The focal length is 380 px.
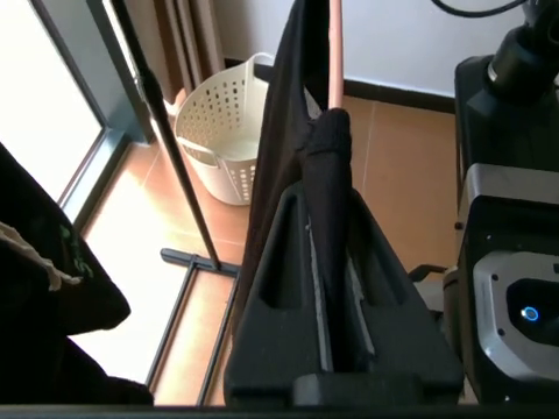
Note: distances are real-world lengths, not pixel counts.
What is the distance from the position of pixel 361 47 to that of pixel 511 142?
1.111 m

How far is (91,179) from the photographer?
1.421 meters

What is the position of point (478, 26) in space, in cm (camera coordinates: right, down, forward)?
(70.3, -65.0, 130.1)

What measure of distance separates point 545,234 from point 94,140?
4.969 feet

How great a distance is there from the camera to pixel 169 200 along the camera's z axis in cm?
144.1

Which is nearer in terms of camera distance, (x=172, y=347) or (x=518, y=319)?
(x=518, y=319)

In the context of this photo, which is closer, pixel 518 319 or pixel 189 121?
pixel 518 319

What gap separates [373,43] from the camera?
1438 mm

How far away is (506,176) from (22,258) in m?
0.538

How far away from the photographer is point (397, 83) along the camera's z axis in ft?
5.157

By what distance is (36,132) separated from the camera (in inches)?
49.93

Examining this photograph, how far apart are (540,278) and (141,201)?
1313 mm

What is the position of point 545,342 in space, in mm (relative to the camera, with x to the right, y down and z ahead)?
(287, 144, 393)

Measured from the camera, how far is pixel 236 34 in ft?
4.940

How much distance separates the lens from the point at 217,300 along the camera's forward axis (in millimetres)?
1226

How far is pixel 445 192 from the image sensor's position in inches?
56.11

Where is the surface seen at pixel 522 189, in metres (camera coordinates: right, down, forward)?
(0.305, -0.026, 0.460)

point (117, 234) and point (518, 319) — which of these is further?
point (117, 234)

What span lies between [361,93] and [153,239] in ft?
3.448

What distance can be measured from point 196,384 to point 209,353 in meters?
0.092

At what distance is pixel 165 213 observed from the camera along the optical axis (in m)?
1.412
